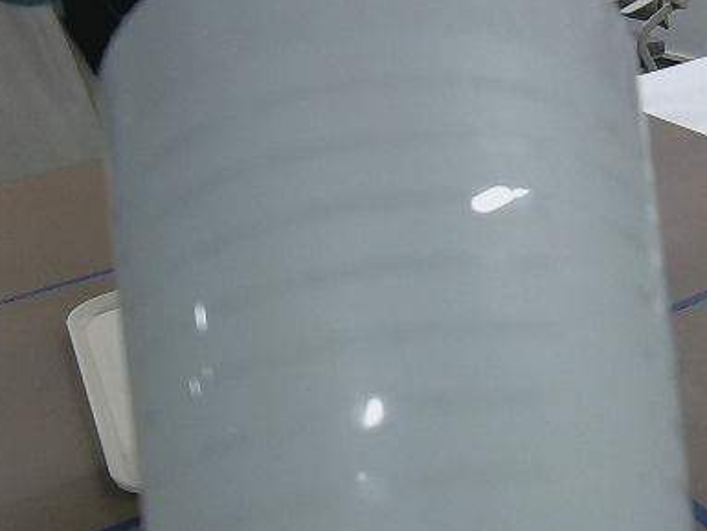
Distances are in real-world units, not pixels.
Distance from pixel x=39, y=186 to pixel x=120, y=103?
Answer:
About 45.0 inches.
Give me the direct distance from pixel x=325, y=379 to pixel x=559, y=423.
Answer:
Roughly 1.0 inches in a straight line.
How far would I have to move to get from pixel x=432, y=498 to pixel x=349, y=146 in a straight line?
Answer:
Looks like 1.6 inches.
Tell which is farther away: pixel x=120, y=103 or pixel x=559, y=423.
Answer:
Farther: pixel x=120, y=103
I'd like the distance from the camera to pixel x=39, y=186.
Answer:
Somewhere near 46.9 inches.
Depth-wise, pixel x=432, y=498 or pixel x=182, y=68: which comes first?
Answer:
The nearer one is pixel x=432, y=498.
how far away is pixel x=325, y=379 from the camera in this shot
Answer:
Looks like 3.6 inches.
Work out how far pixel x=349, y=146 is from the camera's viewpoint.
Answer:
I'd say 3.8 inches.
